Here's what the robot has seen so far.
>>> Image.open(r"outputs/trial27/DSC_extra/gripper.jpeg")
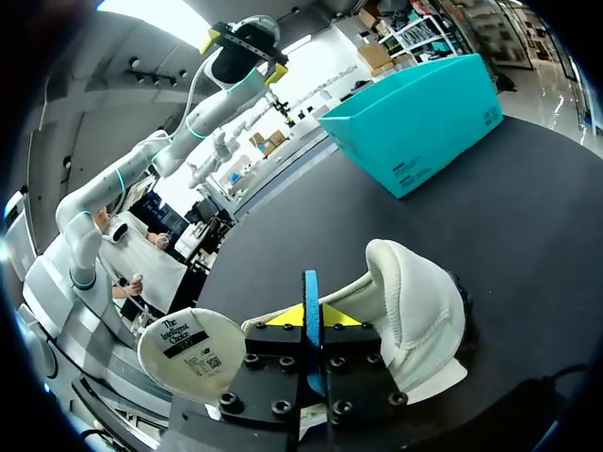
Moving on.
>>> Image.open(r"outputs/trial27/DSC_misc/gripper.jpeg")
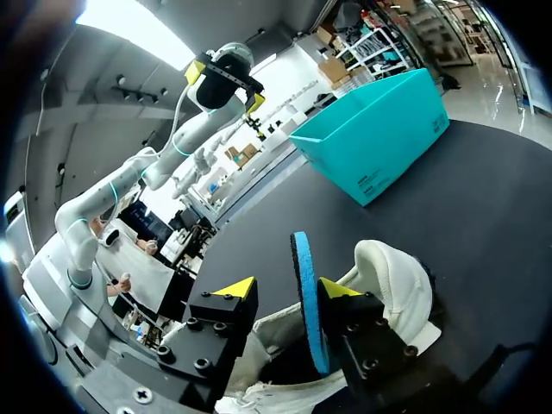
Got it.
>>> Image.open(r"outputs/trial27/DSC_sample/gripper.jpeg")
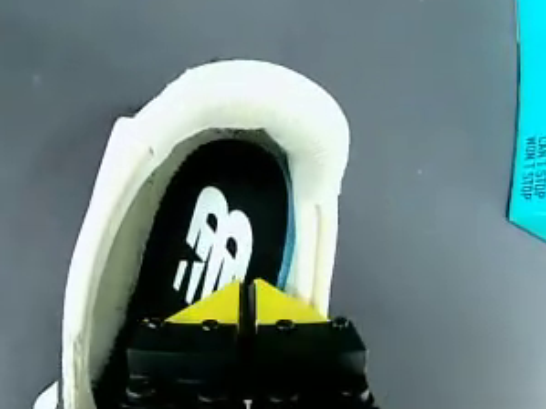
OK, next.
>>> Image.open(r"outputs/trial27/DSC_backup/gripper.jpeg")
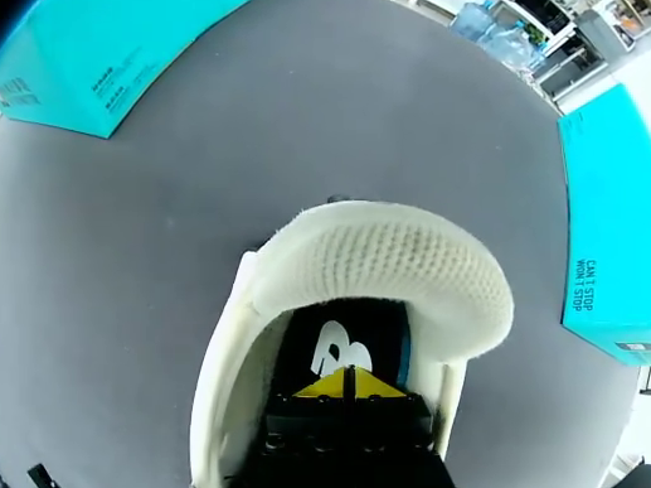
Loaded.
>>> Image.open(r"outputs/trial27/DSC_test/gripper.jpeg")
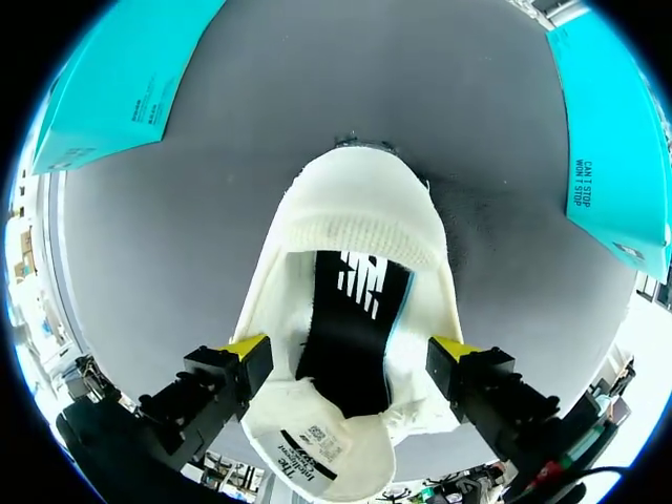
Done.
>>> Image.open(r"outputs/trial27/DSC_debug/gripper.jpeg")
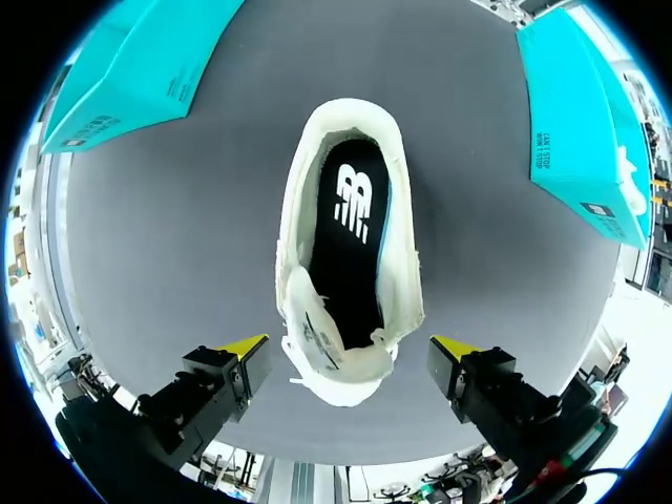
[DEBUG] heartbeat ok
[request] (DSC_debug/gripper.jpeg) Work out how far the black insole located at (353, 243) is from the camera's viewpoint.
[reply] I'd say 169 millimetres.
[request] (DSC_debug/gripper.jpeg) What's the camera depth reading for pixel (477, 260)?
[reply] The camera is 226 millimetres from pixel (477, 260).
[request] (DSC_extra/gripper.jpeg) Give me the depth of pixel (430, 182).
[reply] It's 253 millimetres away.
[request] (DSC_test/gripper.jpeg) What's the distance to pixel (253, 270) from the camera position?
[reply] It's about 169 millimetres away.
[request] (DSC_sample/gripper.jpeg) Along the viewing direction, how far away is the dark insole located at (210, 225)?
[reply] That's 127 millimetres.
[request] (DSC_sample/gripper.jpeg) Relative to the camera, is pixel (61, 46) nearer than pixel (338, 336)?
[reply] No.
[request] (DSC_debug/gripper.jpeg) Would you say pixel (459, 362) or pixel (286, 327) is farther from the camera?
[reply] Pixel (286, 327) is further.
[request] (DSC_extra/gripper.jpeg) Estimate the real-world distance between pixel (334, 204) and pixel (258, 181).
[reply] Close to 1238 millimetres.
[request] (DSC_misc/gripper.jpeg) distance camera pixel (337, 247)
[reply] I'd say 281 millimetres.
